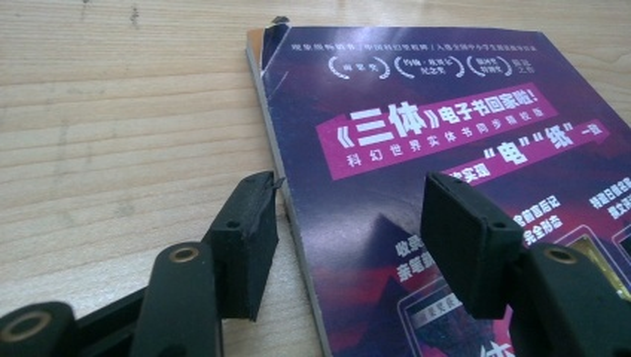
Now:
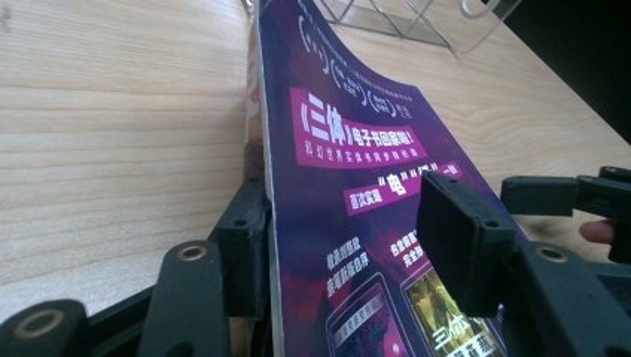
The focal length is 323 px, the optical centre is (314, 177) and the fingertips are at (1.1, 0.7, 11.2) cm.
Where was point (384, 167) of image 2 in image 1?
[493, 137]
